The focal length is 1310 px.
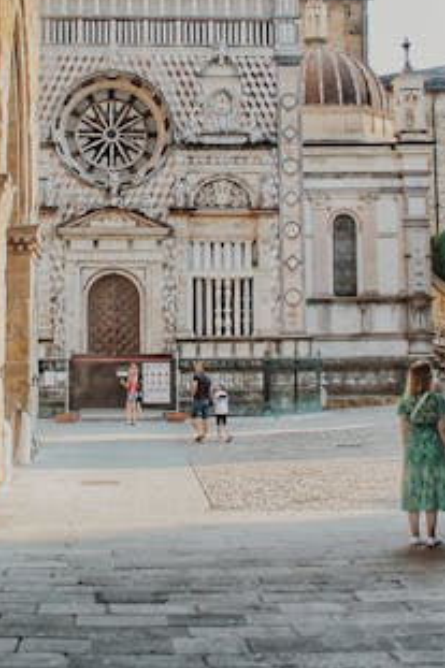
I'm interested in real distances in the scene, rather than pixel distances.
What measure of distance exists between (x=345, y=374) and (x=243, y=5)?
11332 millimetres

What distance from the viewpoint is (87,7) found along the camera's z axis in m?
37.7

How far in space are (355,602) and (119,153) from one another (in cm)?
3171

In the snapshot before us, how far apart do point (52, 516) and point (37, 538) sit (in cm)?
171

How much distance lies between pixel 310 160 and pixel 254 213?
3.83 meters

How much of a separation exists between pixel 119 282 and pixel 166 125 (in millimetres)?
4843

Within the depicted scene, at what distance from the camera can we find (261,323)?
37.7 meters

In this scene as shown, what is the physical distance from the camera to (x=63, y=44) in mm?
37583

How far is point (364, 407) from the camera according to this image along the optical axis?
38121 mm

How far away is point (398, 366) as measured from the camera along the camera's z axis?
39.6 m

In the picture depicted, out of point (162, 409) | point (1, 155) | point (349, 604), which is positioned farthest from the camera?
point (162, 409)

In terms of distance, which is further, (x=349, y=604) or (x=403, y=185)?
(x=403, y=185)

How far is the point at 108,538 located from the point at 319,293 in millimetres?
29815

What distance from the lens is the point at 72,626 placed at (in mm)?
6519

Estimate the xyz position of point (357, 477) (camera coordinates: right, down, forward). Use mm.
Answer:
(1651, 1743, 16789)

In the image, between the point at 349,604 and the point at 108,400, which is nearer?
the point at 349,604

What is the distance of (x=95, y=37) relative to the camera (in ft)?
124

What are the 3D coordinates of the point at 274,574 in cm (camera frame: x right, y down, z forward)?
(30, 144, 830)

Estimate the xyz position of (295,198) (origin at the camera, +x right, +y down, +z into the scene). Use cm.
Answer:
(212, -392, 3801)

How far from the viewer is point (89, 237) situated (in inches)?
1462

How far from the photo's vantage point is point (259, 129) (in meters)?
38.2

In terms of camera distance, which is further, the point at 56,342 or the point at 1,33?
the point at 56,342

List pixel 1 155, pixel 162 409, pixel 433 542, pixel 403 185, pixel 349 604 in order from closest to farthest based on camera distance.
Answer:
pixel 349 604
pixel 433 542
pixel 1 155
pixel 162 409
pixel 403 185
